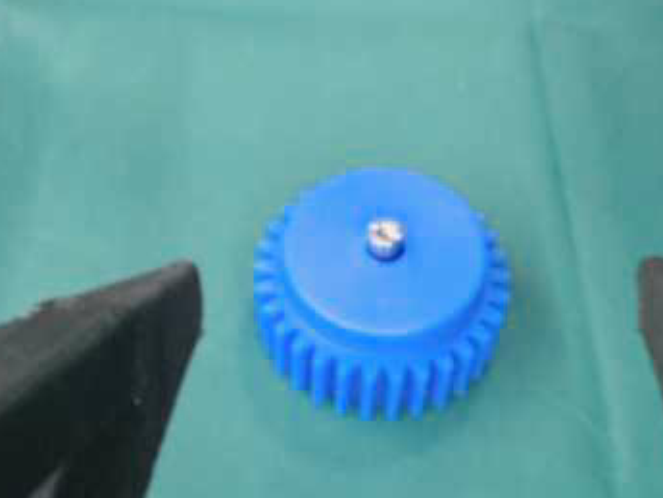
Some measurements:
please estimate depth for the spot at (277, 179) about 19.7 in
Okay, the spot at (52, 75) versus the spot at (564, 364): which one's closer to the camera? the spot at (564, 364)
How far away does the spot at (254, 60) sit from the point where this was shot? about 21.2 in
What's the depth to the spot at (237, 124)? about 20.4 in
